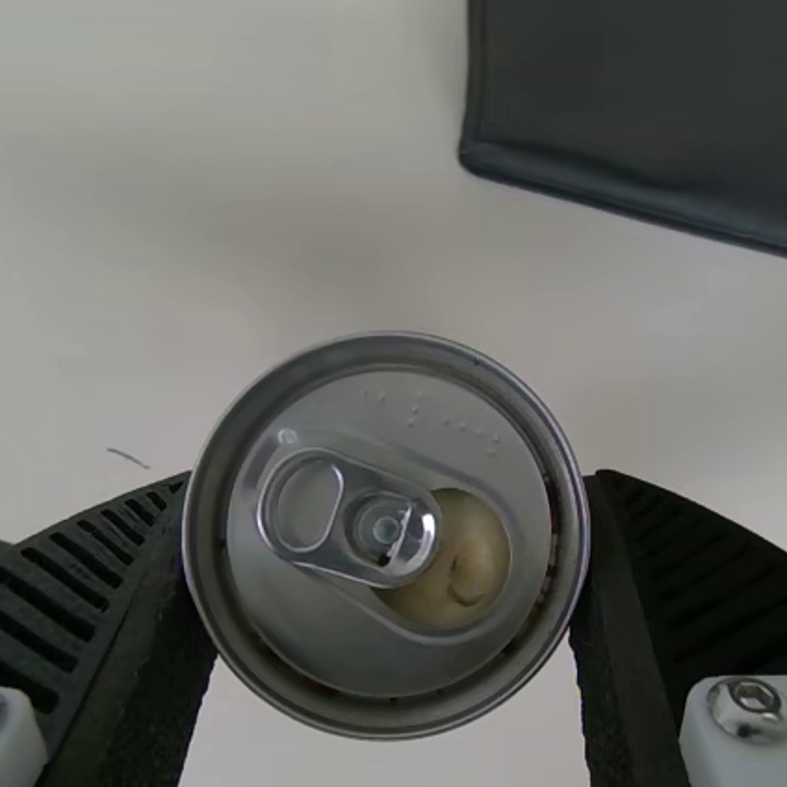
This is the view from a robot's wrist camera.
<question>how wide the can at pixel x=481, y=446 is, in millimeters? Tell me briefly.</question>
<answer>The true width of the can at pixel x=481, y=446 is 53mm.</answer>
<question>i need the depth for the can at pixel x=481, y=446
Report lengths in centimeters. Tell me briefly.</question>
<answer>From where the picture was taken, the can at pixel x=481, y=446 is about 10.1cm away.</answer>
